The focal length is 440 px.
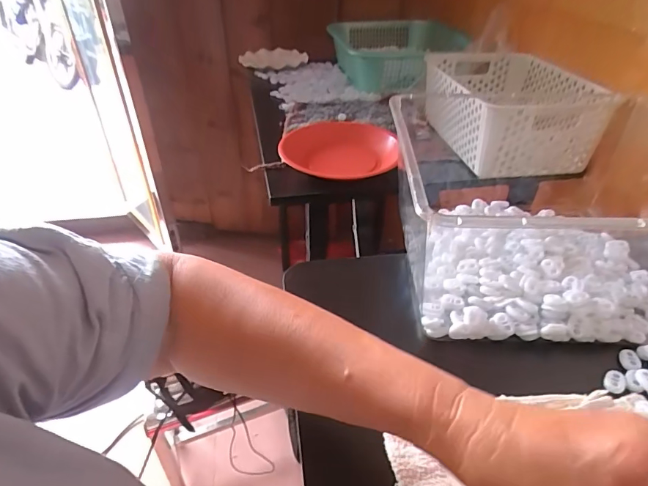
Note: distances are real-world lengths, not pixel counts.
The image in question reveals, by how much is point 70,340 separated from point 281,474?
943 mm

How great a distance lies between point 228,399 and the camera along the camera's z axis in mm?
853

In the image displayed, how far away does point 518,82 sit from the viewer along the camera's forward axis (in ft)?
2.930

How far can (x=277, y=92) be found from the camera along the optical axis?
1.013m

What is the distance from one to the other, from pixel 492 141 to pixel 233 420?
2.799ft

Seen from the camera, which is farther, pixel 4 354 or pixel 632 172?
pixel 632 172

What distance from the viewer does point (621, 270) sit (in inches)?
18.27

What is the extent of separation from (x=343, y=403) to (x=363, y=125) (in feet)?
1.948

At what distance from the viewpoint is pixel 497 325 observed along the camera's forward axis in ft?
1.286

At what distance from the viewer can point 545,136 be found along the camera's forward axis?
2.035 feet

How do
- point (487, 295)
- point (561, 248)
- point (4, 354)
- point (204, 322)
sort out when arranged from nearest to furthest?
point (4, 354), point (204, 322), point (487, 295), point (561, 248)

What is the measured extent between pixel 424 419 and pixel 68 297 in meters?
0.198

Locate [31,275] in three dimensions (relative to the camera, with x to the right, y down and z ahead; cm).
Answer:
(-15.2, 1.7, 22.5)

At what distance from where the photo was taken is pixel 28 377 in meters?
0.208

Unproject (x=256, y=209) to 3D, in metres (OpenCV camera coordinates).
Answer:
(-0.291, -0.142, 1.878)

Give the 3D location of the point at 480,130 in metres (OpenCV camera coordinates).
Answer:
(0.224, -0.161, 0.636)

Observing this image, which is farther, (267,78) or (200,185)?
(200,185)

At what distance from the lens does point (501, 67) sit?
0.871 meters

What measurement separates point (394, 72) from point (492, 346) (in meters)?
0.740

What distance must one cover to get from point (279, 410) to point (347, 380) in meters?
0.897

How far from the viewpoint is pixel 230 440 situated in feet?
3.394

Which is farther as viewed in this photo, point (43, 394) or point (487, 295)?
point (487, 295)

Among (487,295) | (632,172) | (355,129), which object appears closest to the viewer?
(487,295)
